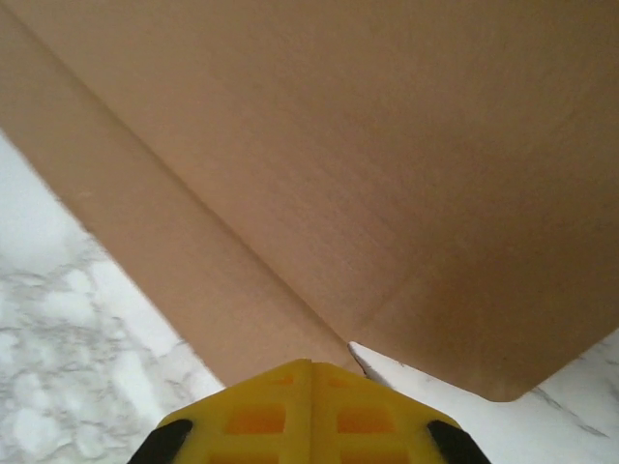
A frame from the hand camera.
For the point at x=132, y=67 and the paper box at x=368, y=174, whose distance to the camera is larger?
the point at x=132, y=67

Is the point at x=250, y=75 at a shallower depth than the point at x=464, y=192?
no

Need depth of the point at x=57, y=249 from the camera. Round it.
0.19 m

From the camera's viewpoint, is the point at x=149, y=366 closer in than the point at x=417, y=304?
no

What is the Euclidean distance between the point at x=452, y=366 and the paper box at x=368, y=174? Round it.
0.07 m

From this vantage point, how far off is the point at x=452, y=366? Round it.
0.13 m

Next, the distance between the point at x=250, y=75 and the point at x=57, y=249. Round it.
0.13 m

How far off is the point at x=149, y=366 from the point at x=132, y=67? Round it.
0.14 m

